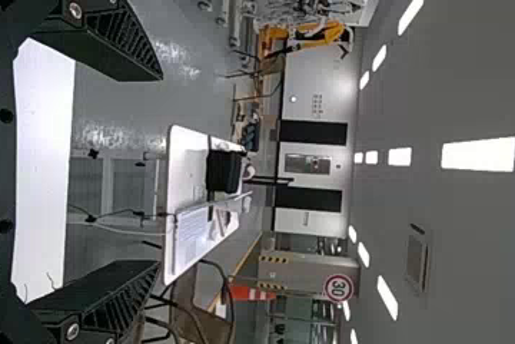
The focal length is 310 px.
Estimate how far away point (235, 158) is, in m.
1.505
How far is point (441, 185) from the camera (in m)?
3.589
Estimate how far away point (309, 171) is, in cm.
1033.3
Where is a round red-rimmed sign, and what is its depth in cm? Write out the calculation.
Pixel: (338, 284)
Opposite edges: (324, 288), (352, 288)
Size in the image = 352 − 324 = 28 px
Real size ≈ 44.1 cm
Depth = focal length × real size ÷ size in the image = 310 × 44.1 ÷ 28 = 488.2 cm
